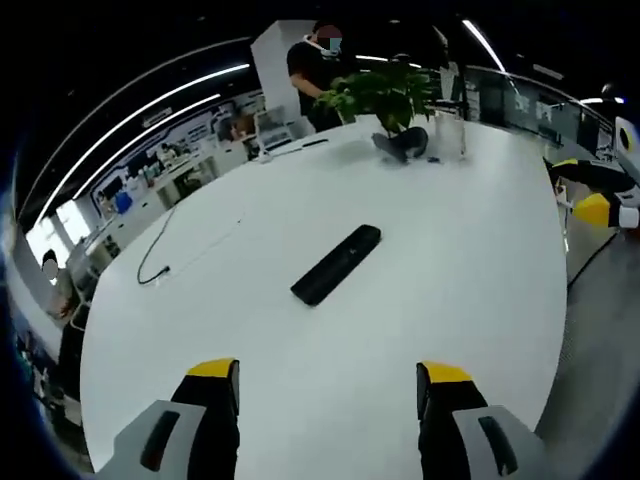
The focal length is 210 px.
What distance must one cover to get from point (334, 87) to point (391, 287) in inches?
26.28

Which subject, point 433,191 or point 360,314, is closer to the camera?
point 360,314

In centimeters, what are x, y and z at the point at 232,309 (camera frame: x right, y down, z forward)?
(-13.7, 7.6, 26.8)

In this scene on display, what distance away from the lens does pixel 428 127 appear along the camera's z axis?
540 mm

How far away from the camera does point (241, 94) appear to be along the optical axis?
10.732 feet

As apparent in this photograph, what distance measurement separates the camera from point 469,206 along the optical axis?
32.6cm

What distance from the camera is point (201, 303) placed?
11.27 inches

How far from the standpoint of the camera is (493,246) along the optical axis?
24.9 centimetres

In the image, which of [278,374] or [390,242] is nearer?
[278,374]

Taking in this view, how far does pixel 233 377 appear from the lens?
0.271 ft

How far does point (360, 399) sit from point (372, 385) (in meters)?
0.018

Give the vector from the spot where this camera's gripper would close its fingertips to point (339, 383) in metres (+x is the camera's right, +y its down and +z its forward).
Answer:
(0.011, 0.072, 0.051)

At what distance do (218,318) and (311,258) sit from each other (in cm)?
16.3

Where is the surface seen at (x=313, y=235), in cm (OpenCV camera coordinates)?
(-2.8, -3.2, 34.9)

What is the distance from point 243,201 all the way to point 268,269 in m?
0.312

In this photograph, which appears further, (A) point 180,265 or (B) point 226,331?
(A) point 180,265

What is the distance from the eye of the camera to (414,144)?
512 millimetres

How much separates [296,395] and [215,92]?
5.228 meters

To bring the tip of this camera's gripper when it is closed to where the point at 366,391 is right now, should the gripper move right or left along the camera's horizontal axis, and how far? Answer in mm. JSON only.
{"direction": "right", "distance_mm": 36}

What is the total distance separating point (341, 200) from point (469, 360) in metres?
0.354

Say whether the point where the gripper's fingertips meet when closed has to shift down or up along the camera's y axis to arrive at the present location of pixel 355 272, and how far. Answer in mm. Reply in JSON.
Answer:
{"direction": "up", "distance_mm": 28}

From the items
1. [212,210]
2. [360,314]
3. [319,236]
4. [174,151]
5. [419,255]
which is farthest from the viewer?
[174,151]

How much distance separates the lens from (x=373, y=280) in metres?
0.258

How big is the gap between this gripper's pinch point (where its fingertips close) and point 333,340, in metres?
0.095

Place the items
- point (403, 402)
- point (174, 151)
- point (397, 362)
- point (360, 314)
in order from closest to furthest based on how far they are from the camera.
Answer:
point (403, 402) → point (397, 362) → point (360, 314) → point (174, 151)

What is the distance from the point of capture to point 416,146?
1.675 feet

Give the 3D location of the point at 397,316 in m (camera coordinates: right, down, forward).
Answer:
(0.073, 0.067, 0.215)
